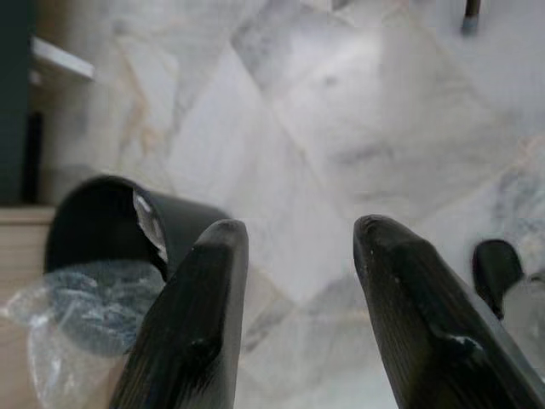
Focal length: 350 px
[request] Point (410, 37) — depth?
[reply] Depth: 60.3 cm.
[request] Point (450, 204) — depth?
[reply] Depth: 57.8 cm.
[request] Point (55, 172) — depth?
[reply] Depth: 97.6 cm.
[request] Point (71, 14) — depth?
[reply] Depth: 95.9 cm.
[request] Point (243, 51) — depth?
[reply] Depth: 74.6 cm.
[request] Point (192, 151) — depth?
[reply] Depth: 80.4 cm.
